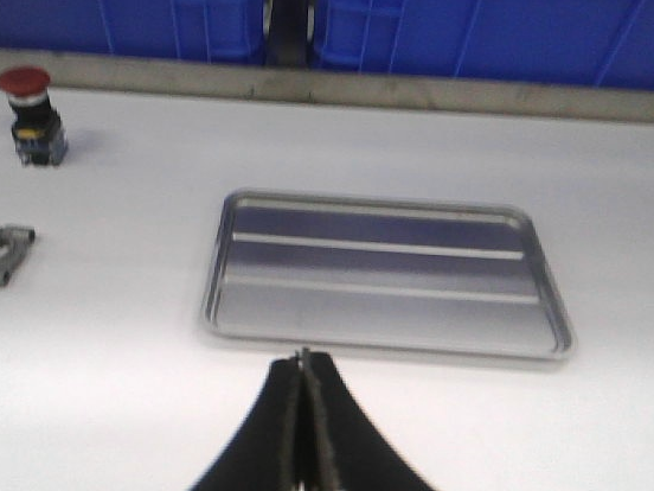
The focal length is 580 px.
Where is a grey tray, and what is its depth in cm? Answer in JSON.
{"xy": [314, 270], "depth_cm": 40.8}
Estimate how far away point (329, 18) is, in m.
0.533
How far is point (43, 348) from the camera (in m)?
0.354
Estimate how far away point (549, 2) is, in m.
0.504
